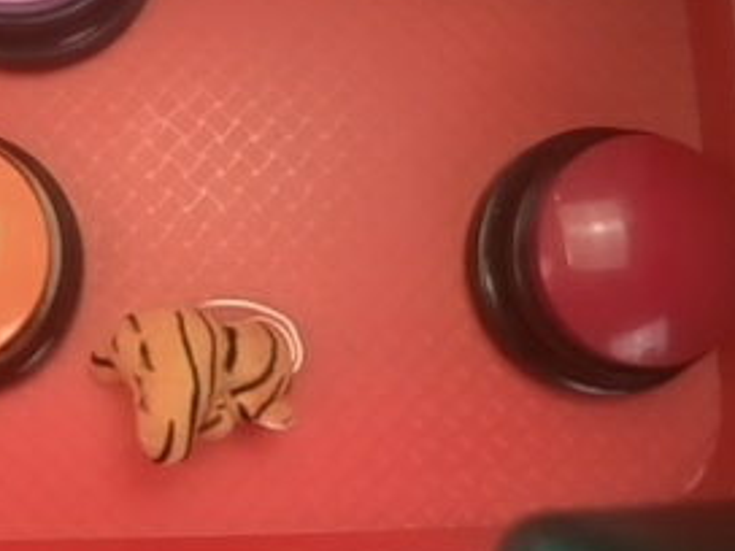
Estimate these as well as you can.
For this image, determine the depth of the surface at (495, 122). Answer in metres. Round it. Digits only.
0.32

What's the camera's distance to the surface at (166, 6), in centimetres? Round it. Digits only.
30

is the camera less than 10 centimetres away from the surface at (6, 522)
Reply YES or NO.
NO

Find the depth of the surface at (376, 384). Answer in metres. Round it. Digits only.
0.30

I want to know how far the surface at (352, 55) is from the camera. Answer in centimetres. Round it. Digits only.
31

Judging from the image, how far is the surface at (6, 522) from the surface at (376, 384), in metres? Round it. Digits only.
0.13

